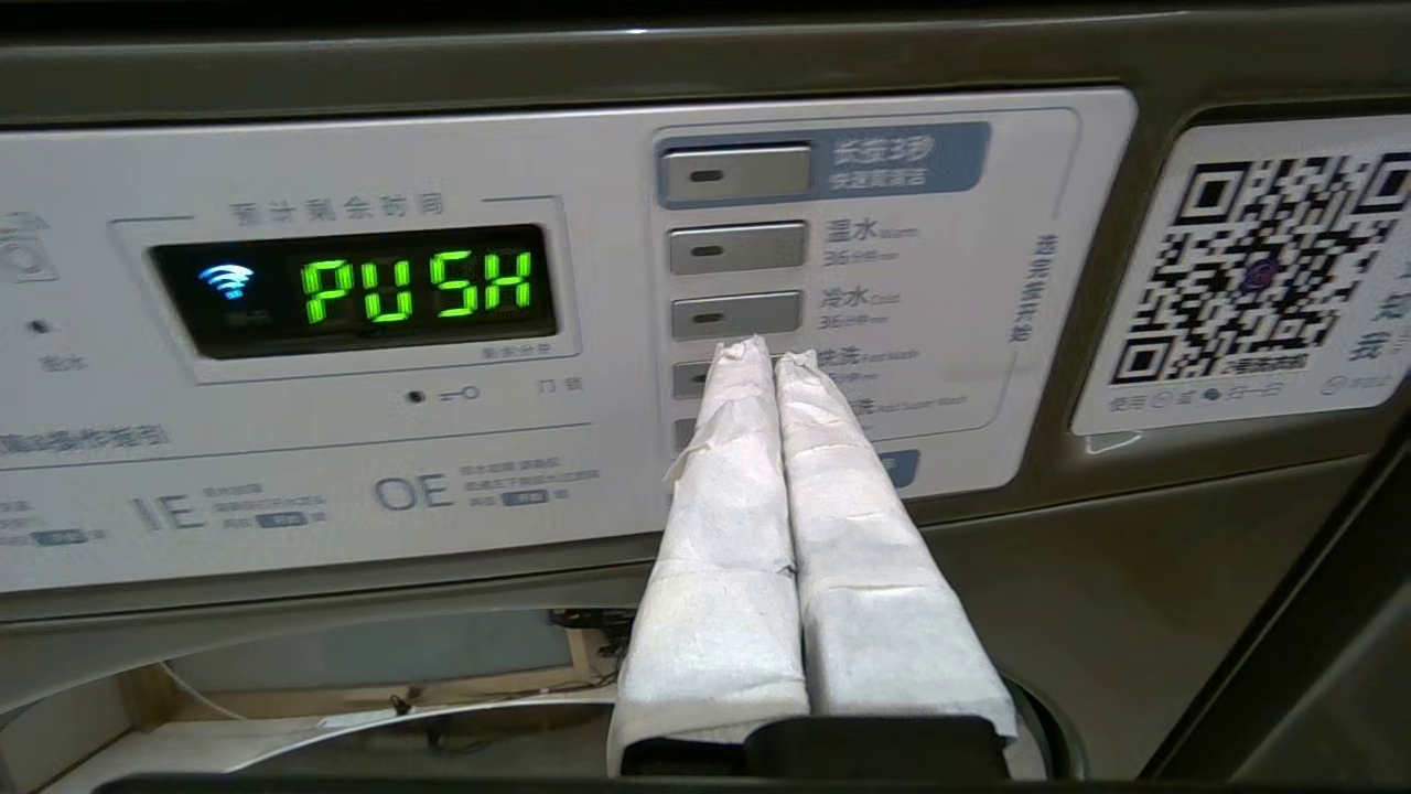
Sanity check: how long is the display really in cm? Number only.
6.8
